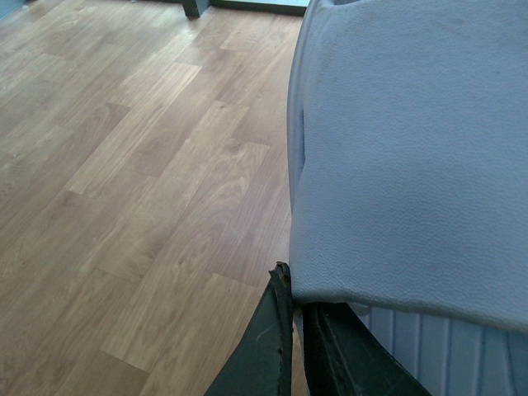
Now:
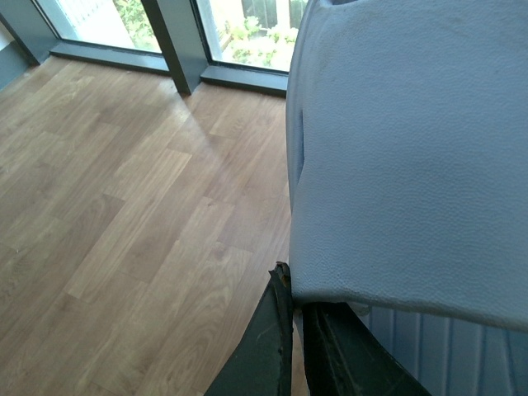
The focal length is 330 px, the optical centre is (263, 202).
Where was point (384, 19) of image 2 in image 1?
moved
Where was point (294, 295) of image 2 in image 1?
on the gripper
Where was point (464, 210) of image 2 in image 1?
moved
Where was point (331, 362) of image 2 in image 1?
on the gripper
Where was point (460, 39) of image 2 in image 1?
moved
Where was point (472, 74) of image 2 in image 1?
moved
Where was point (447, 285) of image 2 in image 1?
on the gripper
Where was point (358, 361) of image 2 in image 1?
on the gripper
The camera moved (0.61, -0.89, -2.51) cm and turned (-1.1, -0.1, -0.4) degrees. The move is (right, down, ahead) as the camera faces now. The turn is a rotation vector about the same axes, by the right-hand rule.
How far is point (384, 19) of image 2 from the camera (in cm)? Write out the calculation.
Same point in image 1: it moved, so can't triangulate
Depth by eye ≈ 8.6 cm
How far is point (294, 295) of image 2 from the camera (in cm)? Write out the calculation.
Same point in image 1: it moves with the camera, so can't triangulate
Depth by eye ≈ 8.1 cm
